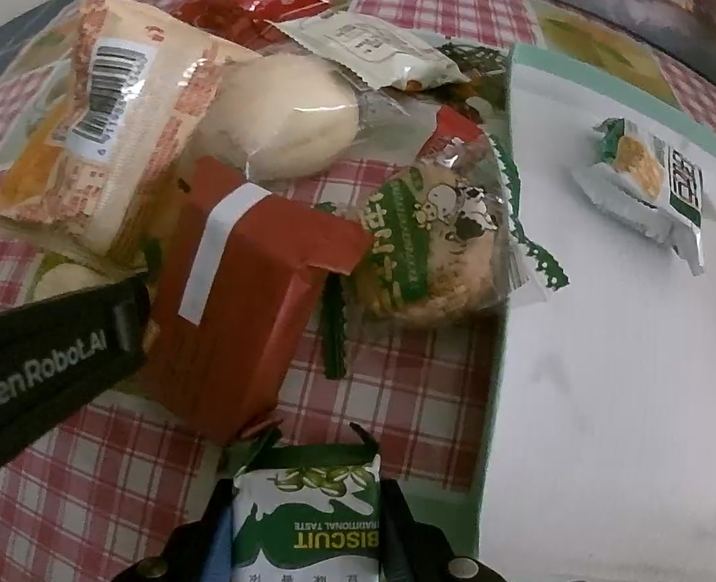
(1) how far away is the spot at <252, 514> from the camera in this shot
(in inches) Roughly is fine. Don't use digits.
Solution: four inches
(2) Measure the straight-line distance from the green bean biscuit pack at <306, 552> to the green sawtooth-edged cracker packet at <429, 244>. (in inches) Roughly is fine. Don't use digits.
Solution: three inches
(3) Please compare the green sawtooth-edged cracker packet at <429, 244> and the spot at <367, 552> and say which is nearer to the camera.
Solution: the spot at <367, 552>
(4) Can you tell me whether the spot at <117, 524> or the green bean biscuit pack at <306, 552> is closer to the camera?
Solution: the green bean biscuit pack at <306, 552>
